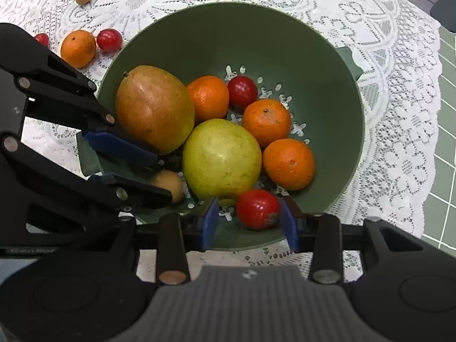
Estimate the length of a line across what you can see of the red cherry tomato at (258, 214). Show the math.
Real size ≈ 2.9 cm
Edges: (258, 188), (258, 231)
Size in pixels = 231 - 188 = 43 px
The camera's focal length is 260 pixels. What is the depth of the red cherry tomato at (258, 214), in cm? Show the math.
Distance from the camera = focal length * real size / size in pixels = 260 * 2.9 / 43 = 17.5 cm
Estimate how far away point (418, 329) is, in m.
0.032
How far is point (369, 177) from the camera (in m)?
0.252
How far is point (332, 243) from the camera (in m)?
0.078
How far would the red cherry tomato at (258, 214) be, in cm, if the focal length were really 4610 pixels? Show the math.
Distance from the camera = focal length * real size / size in pixels = 4610 * 2.9 / 43 = 310.9 cm
